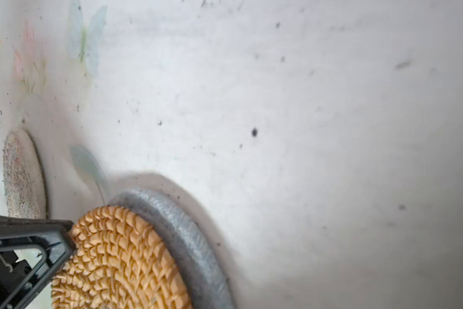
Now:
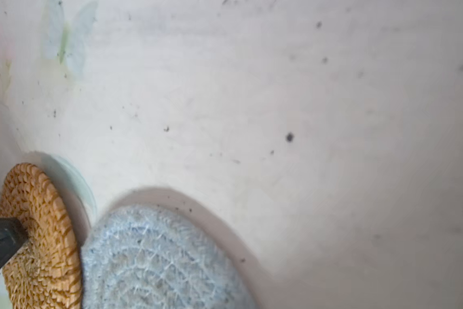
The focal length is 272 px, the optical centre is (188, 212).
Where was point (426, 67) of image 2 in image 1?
[366, 65]
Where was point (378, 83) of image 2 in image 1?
[326, 81]
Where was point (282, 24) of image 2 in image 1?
[248, 25]
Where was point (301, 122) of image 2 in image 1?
[263, 118]
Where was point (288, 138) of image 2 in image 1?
[253, 133]
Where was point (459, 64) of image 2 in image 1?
[395, 63]
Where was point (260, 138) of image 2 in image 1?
[231, 133]
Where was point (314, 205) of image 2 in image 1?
[274, 196]
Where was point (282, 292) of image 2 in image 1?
[249, 274]
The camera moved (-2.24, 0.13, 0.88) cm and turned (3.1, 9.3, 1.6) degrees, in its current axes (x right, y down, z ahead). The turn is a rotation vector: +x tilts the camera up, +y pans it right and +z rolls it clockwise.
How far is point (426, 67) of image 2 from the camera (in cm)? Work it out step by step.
Same point in image 1: (366, 65)
Lens distortion: small, but non-square pixels can throw off triangulation
Depth by eye ≈ 5.8 cm
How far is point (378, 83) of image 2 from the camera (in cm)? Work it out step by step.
Same point in image 1: (326, 81)
Lens distortion: small, but non-square pixels can throw off triangulation
Depth by eye ≈ 6.2 cm
